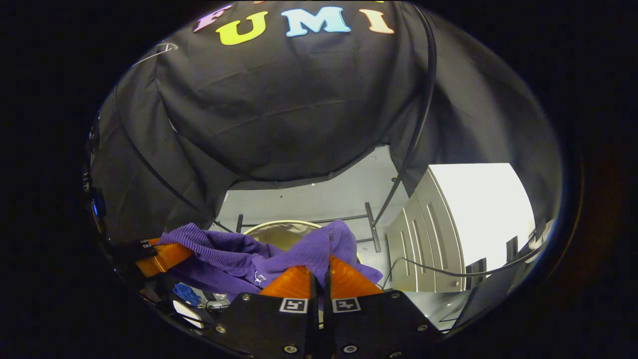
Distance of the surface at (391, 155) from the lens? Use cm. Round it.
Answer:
107 cm
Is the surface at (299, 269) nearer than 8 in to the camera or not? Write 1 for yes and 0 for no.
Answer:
1
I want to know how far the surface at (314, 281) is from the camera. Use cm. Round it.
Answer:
9 cm
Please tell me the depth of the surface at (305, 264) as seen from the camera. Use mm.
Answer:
113 mm
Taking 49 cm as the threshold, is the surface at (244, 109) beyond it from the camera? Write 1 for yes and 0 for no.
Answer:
1
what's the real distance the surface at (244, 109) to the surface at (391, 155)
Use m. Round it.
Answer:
1.01 m
